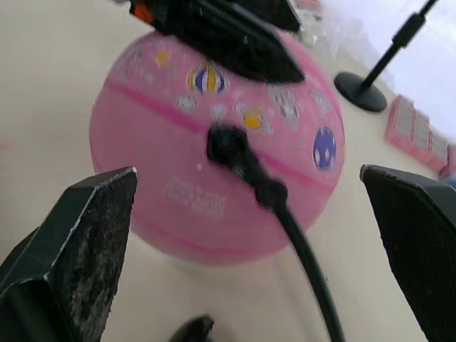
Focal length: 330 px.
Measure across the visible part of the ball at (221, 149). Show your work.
Physical size ≈ 16.8 cm
Edge pixels: (91, 145), (343, 153)
Apparent size = √((343 - 91)² + (153 - 145)²) = 252 px
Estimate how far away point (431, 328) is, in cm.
7.0
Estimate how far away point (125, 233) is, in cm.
9.1
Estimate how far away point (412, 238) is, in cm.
7.6
